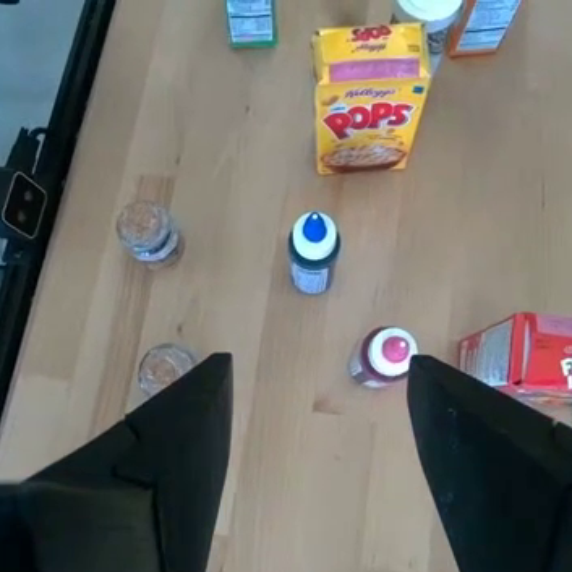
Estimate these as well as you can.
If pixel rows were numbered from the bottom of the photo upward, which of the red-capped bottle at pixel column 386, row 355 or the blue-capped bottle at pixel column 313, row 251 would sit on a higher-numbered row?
the blue-capped bottle
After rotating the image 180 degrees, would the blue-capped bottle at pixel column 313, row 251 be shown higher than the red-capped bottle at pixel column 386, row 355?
no
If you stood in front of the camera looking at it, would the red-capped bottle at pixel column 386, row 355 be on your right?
no
